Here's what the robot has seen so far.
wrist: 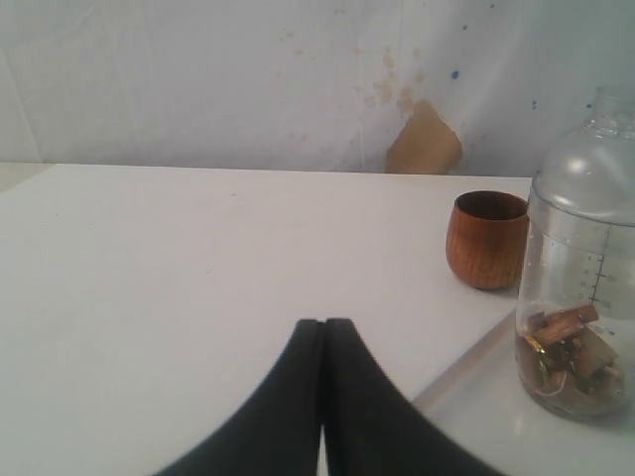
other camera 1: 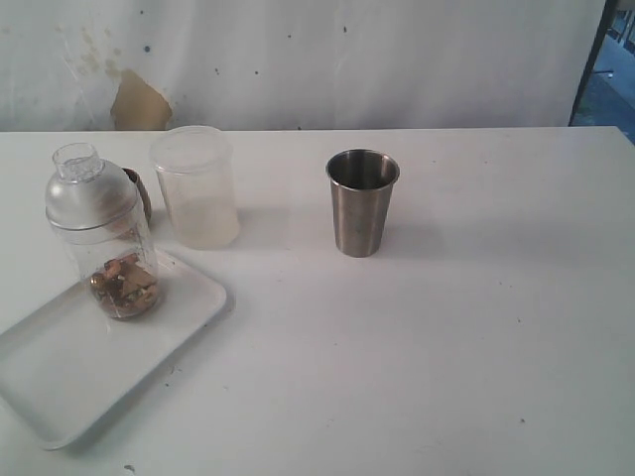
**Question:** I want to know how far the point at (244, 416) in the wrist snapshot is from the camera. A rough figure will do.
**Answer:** 7 cm.

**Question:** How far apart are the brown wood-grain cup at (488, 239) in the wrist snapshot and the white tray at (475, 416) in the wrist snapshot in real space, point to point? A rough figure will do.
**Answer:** 15 cm.

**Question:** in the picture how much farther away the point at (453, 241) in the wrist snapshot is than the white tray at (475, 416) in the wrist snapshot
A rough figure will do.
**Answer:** 12 cm.

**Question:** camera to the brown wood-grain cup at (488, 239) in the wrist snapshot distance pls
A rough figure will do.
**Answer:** 43 cm.

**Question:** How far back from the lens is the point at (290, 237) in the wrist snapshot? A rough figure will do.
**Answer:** 56 cm.

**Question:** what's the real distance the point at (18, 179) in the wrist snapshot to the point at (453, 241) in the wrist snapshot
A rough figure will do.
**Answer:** 64 cm.

